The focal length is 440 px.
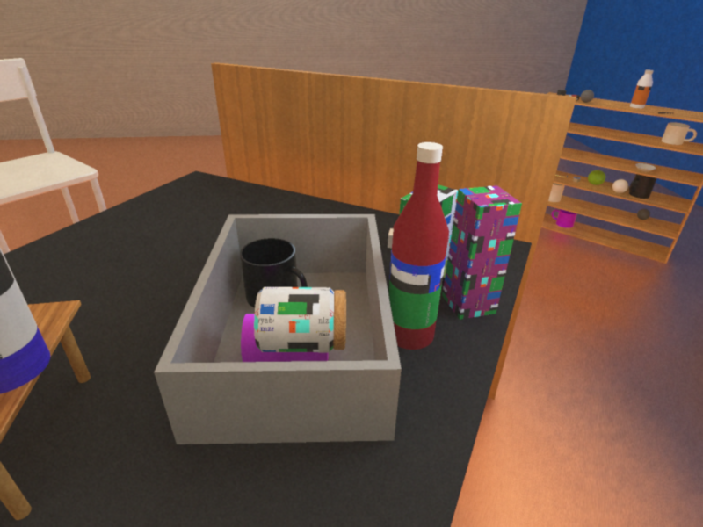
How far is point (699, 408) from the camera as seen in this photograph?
4.531 ft

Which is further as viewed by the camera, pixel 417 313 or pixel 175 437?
pixel 417 313

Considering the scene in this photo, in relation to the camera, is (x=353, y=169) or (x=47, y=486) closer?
(x=47, y=486)

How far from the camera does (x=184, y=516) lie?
451 mm

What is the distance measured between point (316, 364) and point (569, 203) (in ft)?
7.56

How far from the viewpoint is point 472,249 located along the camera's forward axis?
0.66m

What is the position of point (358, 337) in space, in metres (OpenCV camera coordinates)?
(0.012, 0.116, 0.683)

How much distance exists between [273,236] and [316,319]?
0.32 meters

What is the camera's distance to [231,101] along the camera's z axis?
1.30 m

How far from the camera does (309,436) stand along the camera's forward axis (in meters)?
0.52

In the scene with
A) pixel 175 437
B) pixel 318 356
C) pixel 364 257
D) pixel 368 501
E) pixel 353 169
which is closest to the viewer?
pixel 368 501

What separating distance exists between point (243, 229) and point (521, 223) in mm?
689

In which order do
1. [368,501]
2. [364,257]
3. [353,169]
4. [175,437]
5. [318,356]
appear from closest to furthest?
[368,501] → [175,437] → [318,356] → [364,257] → [353,169]

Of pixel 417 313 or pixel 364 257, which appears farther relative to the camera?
pixel 364 257

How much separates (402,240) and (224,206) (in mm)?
651

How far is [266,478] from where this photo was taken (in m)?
0.49

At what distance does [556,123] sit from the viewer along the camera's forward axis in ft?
3.12

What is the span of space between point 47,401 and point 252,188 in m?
0.74

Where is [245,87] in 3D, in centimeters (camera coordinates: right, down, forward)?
(-30.4, -50.6, 125.9)

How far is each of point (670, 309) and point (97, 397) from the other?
2.07 metres

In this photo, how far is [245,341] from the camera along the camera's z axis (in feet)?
1.92

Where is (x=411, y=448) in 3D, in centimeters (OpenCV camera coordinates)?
(7.2, 22.0, 52.2)

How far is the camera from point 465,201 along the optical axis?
25.97 inches
